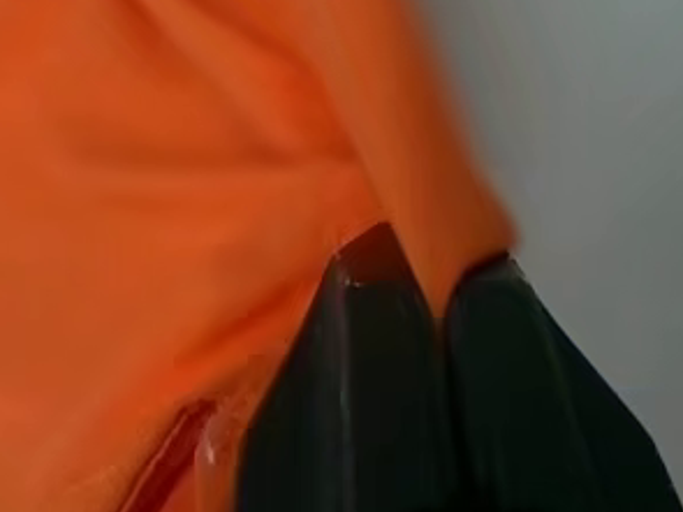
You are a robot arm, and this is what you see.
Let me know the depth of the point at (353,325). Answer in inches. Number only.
2.9
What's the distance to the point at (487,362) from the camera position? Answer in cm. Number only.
7.1
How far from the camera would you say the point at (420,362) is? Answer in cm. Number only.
7.1
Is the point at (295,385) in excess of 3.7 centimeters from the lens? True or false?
true
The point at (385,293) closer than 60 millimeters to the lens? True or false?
false
